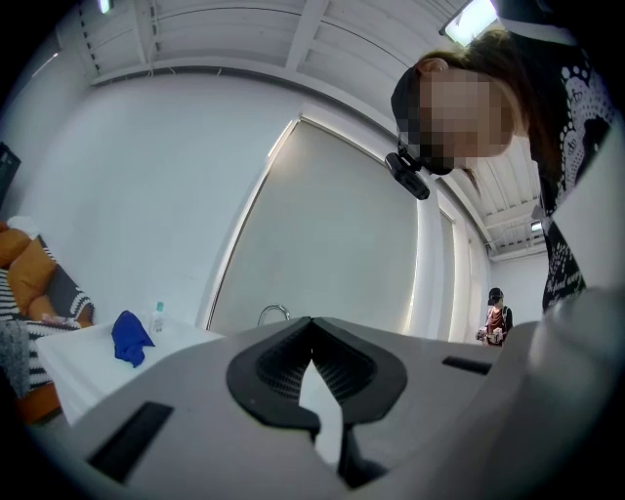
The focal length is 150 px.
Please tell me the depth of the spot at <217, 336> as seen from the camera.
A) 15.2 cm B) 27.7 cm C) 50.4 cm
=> C
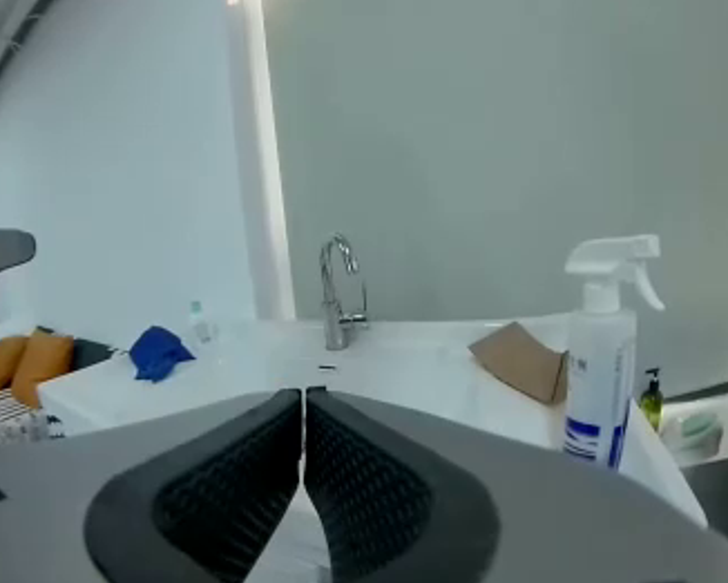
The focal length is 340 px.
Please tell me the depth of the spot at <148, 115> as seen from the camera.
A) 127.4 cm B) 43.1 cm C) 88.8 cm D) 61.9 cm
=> C
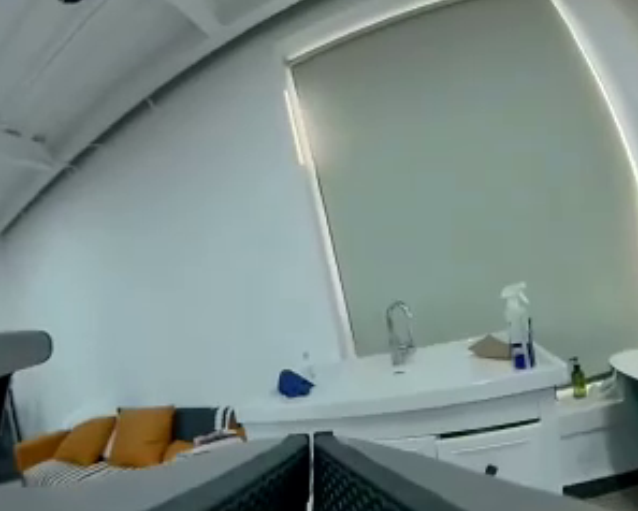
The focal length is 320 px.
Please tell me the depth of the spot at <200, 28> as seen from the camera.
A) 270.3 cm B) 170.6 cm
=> B
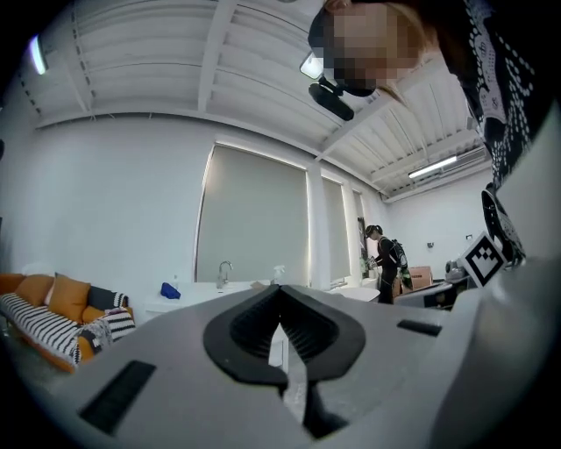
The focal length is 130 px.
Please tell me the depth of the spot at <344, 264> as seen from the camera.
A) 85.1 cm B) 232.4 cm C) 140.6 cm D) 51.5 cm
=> B
